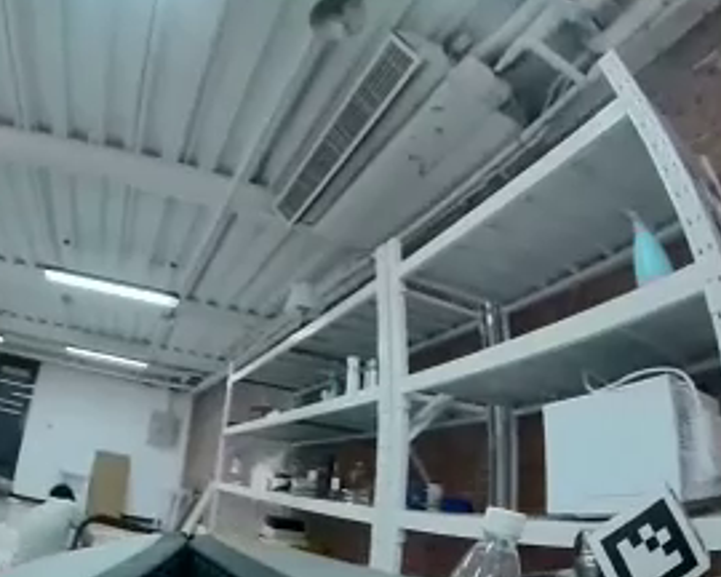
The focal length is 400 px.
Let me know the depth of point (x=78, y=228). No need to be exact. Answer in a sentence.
Along the camera's viewing axis, point (x=78, y=228) is 2.7 meters out.
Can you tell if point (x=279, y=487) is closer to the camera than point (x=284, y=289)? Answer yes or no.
yes
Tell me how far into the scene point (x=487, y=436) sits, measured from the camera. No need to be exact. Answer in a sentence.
Measured from the camera, point (x=487, y=436) is 1.8 meters away.
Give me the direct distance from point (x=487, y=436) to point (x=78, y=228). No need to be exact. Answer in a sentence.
The straight-line distance between point (x=487, y=436) and point (x=78, y=228) is 3.2 meters.
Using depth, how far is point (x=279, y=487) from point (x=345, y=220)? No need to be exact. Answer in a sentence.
The actual distance between point (x=279, y=487) and point (x=345, y=220) is close to 1.5 meters.
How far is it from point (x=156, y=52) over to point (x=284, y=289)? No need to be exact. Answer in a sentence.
A straight line from point (x=156, y=52) to point (x=284, y=289) would be 2.5 meters long.
